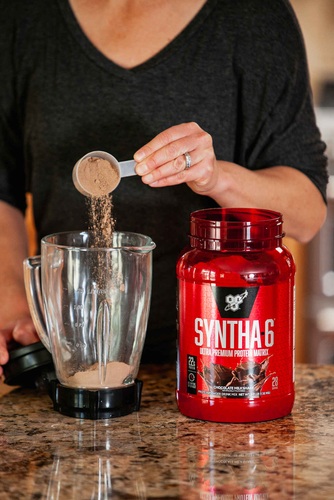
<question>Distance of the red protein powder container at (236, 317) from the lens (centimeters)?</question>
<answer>100.2 centimeters</answer>
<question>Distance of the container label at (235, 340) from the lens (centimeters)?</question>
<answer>100.4 centimeters</answer>
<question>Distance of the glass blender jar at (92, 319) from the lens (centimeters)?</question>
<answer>107.3 centimeters</answer>
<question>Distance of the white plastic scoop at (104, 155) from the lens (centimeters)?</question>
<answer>112.9 centimeters</answer>
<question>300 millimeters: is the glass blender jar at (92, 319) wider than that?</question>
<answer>No</answer>
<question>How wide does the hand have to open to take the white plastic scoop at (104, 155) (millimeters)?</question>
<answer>53 millimeters</answer>
